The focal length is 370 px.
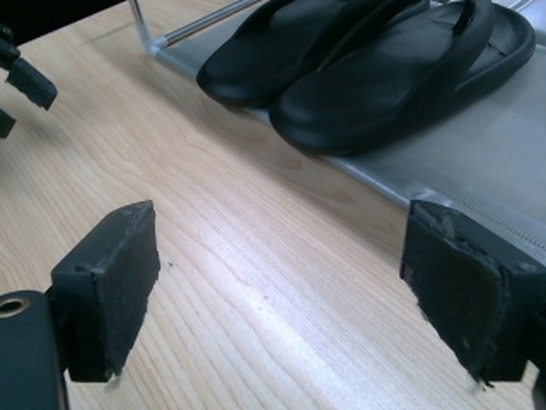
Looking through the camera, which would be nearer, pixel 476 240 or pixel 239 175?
pixel 476 240

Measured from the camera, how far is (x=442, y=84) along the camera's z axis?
0.282m

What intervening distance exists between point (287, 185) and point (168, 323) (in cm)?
12.8

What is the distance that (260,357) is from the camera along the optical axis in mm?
201

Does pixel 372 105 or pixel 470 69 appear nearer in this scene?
pixel 372 105

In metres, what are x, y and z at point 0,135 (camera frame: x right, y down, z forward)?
(-0.204, -0.052, 0.263)

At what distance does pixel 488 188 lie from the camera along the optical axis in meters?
0.259

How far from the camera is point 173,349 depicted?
0.206 metres

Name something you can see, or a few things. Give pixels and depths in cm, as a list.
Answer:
- sandals [376, 58]: 31.5 cm

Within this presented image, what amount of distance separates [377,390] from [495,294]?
0.140m

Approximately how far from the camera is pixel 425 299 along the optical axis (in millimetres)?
93

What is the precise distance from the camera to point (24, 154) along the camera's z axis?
0.321 metres

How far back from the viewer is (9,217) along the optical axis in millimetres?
275

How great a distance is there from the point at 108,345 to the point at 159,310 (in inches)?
6.30

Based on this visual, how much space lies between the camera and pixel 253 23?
0.355 metres

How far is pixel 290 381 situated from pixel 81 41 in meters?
0.467

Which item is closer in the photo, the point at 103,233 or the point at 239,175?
the point at 103,233

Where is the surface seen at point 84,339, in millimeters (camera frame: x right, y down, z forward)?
(-36, 26, 68)
